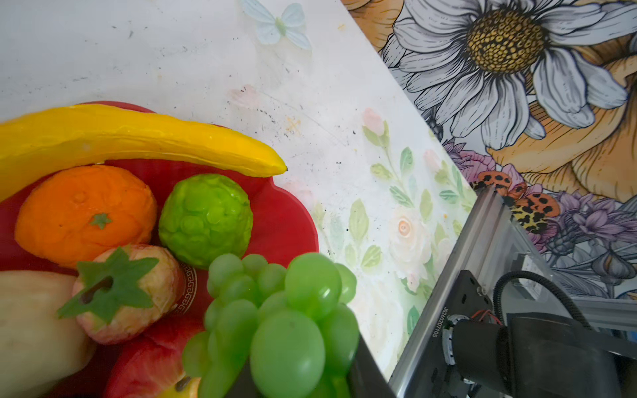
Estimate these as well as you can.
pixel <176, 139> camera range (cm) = 15.4
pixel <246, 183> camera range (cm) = 19.6
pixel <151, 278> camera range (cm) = 12.7
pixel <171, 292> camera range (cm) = 13.5
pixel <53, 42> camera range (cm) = 20.1
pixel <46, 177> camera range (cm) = 13.5
